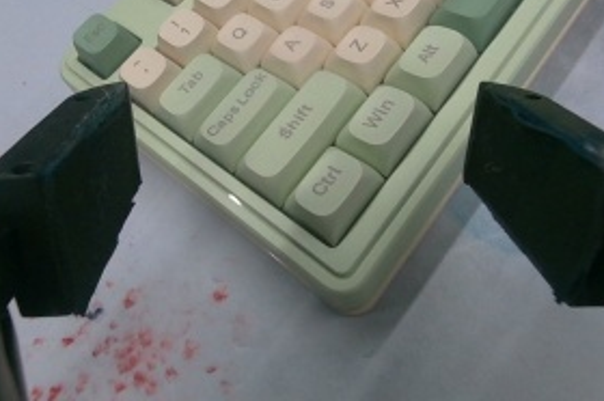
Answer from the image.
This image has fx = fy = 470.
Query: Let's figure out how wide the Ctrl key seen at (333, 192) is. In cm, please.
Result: The width of the Ctrl key seen at (333, 192) is 1.7 cm.
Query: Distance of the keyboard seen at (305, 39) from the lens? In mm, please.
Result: Measured from the camera, the keyboard seen at (305, 39) is 145 mm away.
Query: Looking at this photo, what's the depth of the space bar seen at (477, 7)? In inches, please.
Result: Looking through the camera, the space bar seen at (477, 7) is about 5.3 in away.
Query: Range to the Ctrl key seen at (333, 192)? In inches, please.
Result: The z-distance from the camera to the Ctrl key seen at (333, 192) is 4.7 in.
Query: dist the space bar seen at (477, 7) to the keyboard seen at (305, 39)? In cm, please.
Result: Measured point to point, the space bar seen at (477, 7) and the keyboard seen at (305, 39) are 5.1 cm apart.
